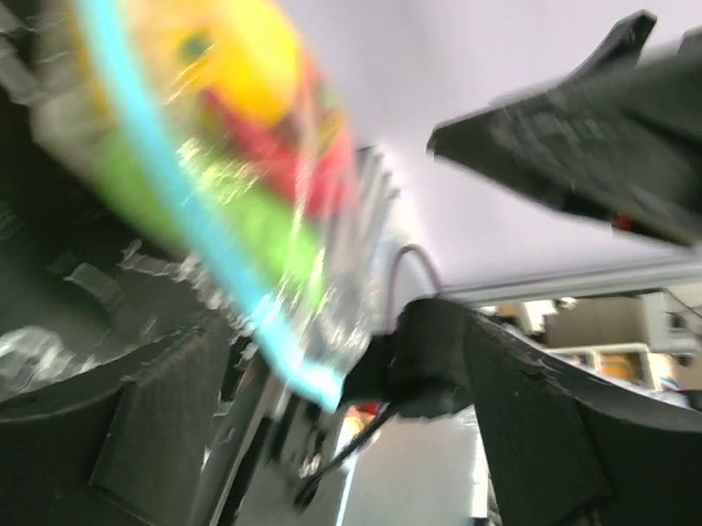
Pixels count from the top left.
Quick one: depth of the spot at (x=354, y=512)?
(A) 42.5 cm
(B) 61.3 cm
A
Does the gap between the lens and the spot at (x=153, y=505) exceed 20 cm?
(A) No
(B) Yes
A
how far is it the spot at (x=100, y=19) to the spot at (x=153, y=505)
(A) 8.7 cm
(B) 2.2 cm
(C) 17.3 cm
(D) 4.4 cm
C
Which lies at the greater depth: the spot at (x=418, y=108) or the spot at (x=650, y=78)?
(A) the spot at (x=650, y=78)
(B) the spot at (x=418, y=108)
B
How far apart, point to point, are the spot at (x=650, y=78) and the spot at (x=423, y=353)?
(A) 24.3 cm
(B) 11.9 cm
A
